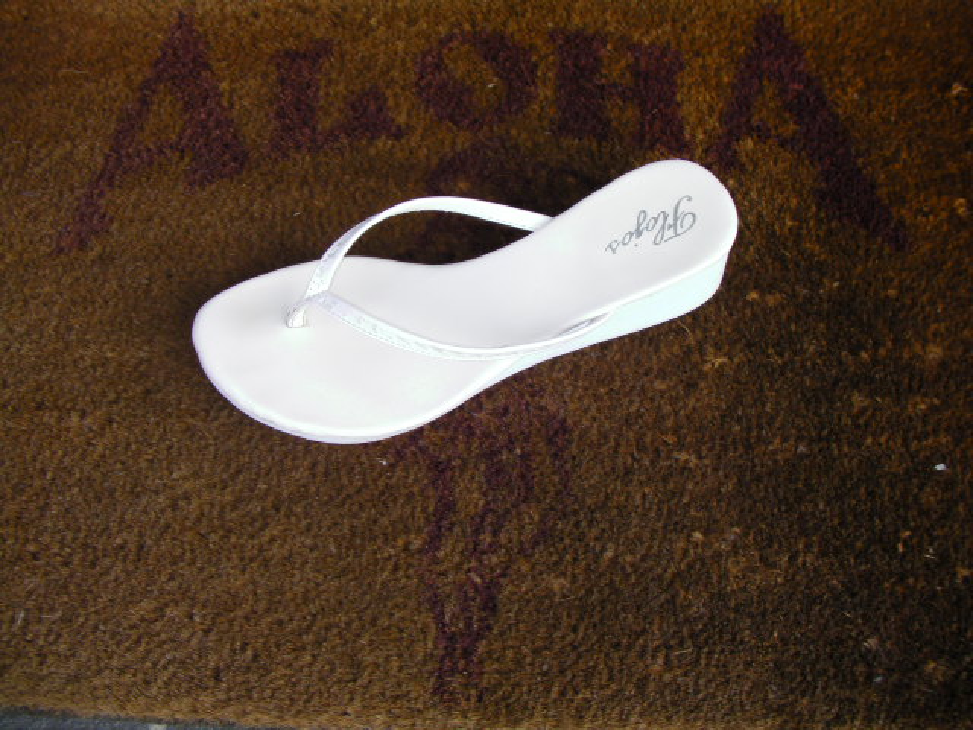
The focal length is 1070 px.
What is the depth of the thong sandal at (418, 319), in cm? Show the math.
Edges: (219, 394), (719, 182)
Physical size ≈ 24.2 cm
Apparent size = √((719 - 219)² + (394 - 182)²) = 543 px
Depth = focal length · physical size / apparent size = 1070 · 24.2 / 543 = 47.7 cm
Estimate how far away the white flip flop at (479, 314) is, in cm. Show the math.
Edges: (222, 395), (722, 183)
Physical size ≈ 24.2 cm
Apparent size = √((722 - 222)² + (395 - 183)²) = 543 px
Depth = focal length · physical size / apparent size = 1070 · 24.2 / 543 = 47.7 cm
